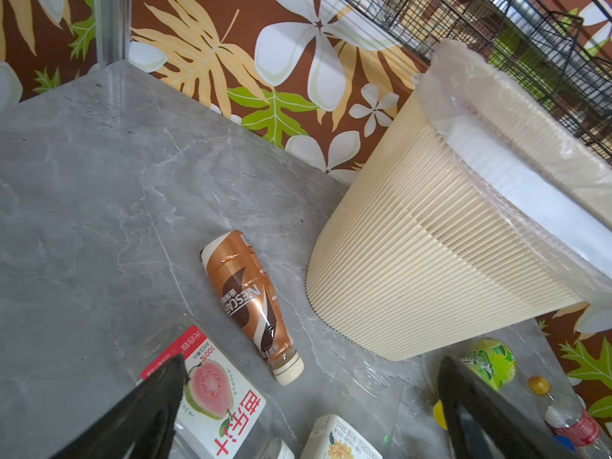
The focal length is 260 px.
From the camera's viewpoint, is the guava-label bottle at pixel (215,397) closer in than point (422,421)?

Yes

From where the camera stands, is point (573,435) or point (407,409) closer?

point (407,409)

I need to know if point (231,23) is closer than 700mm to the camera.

Yes

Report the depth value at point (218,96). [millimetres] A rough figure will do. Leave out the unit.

541

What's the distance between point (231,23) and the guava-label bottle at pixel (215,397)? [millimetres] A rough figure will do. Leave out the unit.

533

